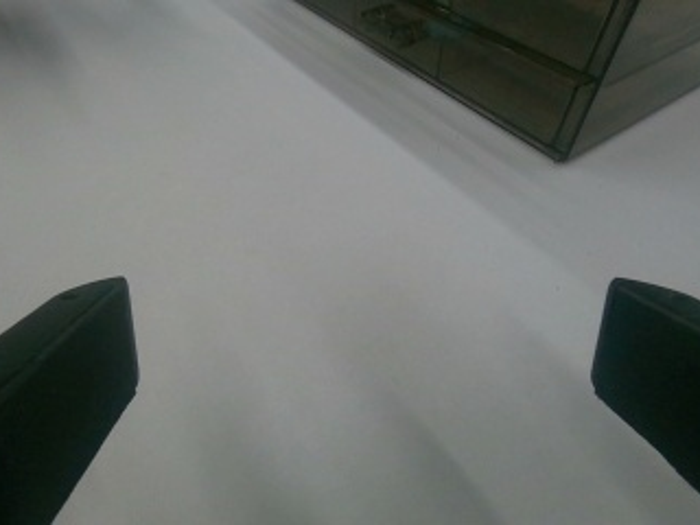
Along the viewing direction, how far away is the surface at (114, 265)? Roughly is fine. Don't use digits.
Answer:
seventeen centimetres
Along the viewing direction, how far away is the surface at (88, 90)? Roughly is fine. Don't use digits.
Answer:
twenty-four centimetres
Along the viewing direction, how far away is the surface at (22, 123)? Roughly is fine. Don't use digits.
Answer:
twenty-two centimetres
Along the viewing direction, how far away is the surface at (528, 502)? Roughly is fine. Don't use digits.
Answer:
twelve centimetres
Along the viewing direction, how far away is the surface at (103, 82)? Roughly is fine. Don't use digits.
Answer:
twenty-five centimetres
